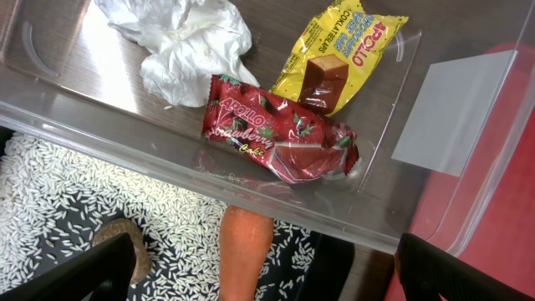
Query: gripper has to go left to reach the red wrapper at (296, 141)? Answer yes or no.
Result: No.
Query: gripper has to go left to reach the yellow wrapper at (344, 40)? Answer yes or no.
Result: No.
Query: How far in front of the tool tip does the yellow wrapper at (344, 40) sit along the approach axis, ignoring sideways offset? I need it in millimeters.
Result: 129 mm.
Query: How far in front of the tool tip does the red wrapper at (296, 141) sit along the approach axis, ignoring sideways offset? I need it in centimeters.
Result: 10.0 cm.
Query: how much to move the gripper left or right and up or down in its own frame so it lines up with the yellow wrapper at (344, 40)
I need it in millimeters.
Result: Right 53 mm and up 59 mm.
